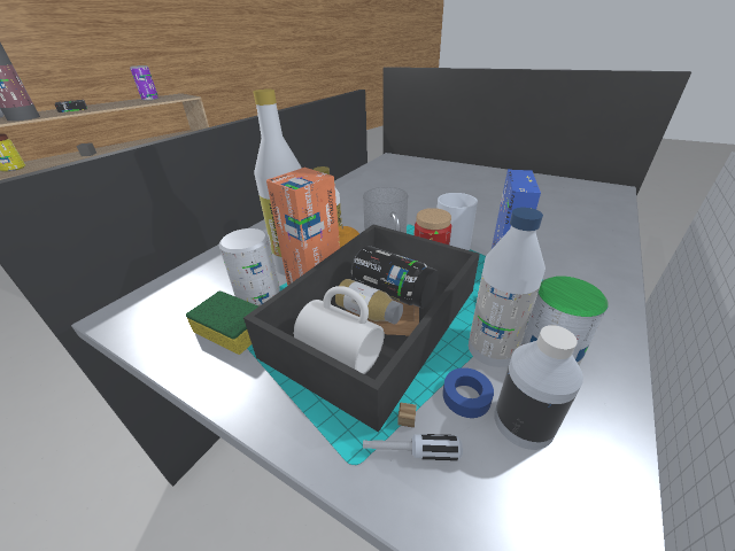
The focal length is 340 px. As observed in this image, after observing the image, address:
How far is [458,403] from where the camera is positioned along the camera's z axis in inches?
15.33

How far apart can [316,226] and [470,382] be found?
30.2 cm

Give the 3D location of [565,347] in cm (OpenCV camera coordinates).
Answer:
(17.3, 6.3, 30.1)

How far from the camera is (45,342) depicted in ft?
4.658

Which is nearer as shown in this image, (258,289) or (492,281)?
(492,281)

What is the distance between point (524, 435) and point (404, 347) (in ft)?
0.491

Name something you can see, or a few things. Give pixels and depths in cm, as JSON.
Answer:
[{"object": "mug", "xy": [340, 331], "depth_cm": 42.2}, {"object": "screwdriver", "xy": [424, 447], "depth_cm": 34.5}, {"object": "bottle", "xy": [539, 389], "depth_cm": 31.4}]

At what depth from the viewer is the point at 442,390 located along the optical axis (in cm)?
42.6

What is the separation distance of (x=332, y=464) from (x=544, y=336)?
0.808 feet

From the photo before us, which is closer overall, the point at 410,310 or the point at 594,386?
the point at 594,386

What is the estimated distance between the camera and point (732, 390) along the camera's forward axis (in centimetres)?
54.4

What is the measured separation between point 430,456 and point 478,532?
7.1 cm

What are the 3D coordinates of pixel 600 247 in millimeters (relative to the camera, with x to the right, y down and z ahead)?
(466, -56, 689)

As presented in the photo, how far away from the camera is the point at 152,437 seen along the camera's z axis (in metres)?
0.845

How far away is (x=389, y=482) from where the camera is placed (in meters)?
0.341

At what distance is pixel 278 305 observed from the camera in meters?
0.468

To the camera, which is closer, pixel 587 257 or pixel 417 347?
pixel 417 347

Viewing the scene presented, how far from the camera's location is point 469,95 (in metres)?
1.033
